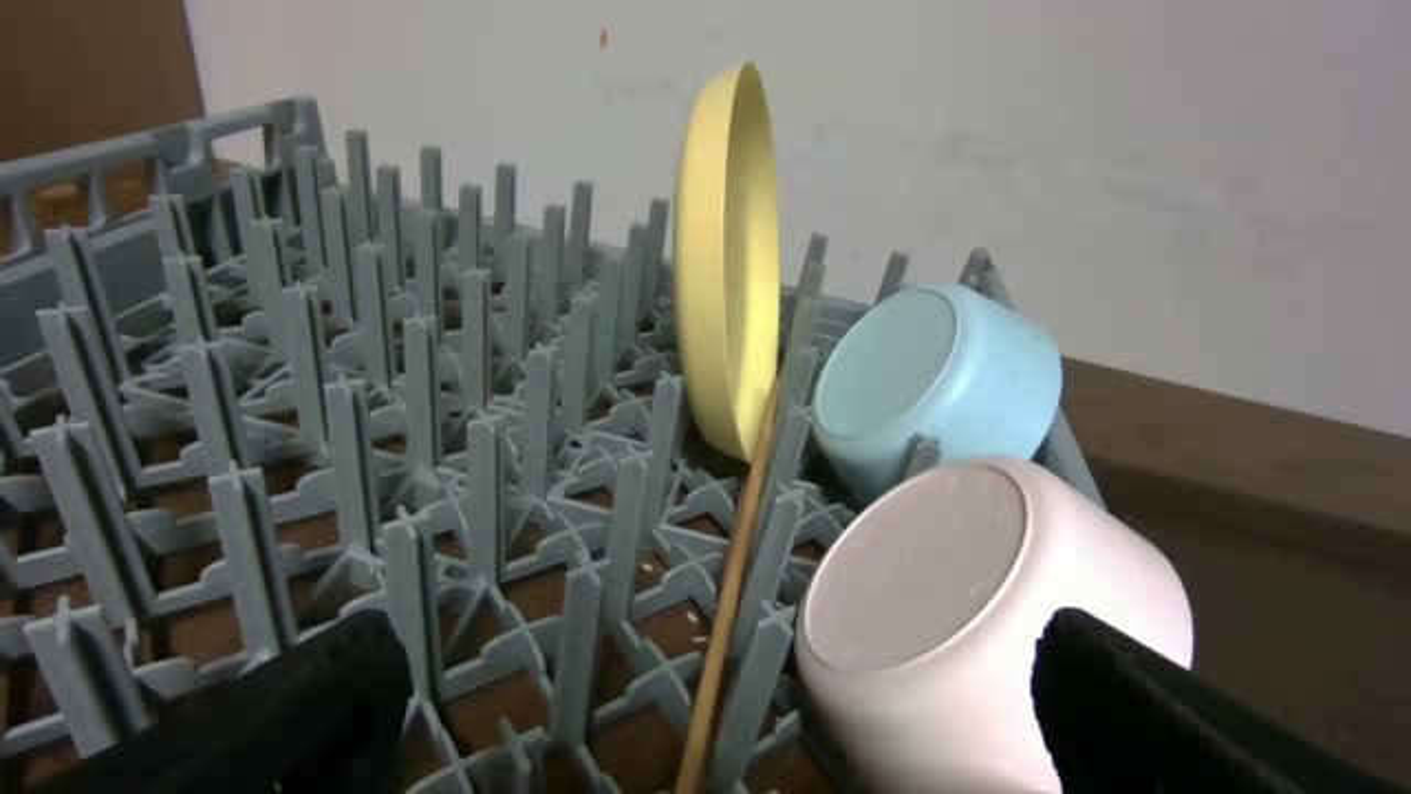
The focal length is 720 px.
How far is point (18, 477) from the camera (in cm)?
27.7
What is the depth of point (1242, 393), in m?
0.604
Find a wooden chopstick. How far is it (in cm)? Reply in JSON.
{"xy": [746, 510], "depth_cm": 30.0}
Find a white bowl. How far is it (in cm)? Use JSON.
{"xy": [982, 550], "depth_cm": 19.9}
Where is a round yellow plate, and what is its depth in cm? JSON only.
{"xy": [713, 334], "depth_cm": 26.4}
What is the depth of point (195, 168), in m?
0.416
